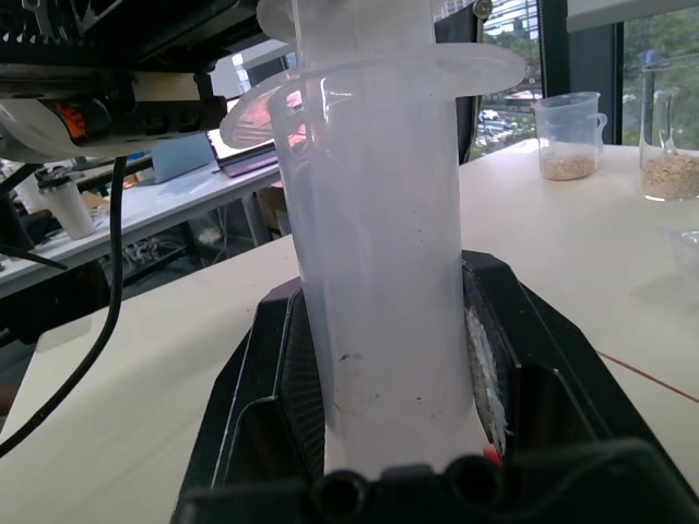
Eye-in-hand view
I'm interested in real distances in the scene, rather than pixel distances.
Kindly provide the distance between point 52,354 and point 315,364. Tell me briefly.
489 millimetres or so.
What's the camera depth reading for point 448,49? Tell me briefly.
I'd estimate 71 millimetres.
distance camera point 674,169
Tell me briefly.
I'd estimate 407 millimetres.
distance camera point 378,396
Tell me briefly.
Looks like 82 millimetres.
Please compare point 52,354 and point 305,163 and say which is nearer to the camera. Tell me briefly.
Point 305,163 is the nearer one.
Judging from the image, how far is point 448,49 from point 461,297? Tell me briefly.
My estimate is 44 millimetres.
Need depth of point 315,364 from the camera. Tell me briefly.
I'd estimate 85 millimetres.
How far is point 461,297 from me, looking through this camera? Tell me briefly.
Somewhere near 83 millimetres.
